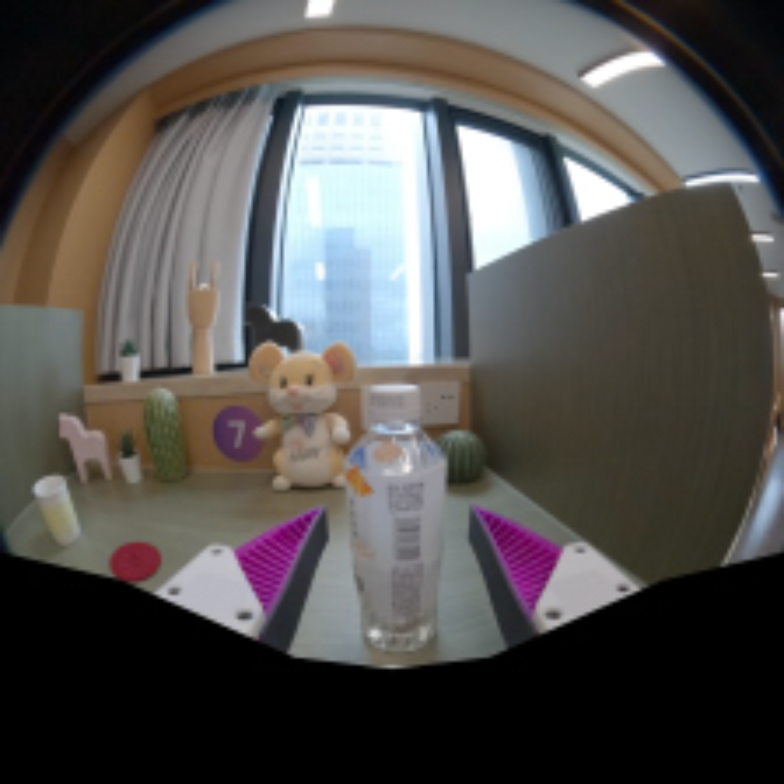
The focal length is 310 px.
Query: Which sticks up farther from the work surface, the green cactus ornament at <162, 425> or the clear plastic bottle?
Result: the clear plastic bottle
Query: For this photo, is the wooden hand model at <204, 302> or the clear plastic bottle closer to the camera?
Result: the clear plastic bottle
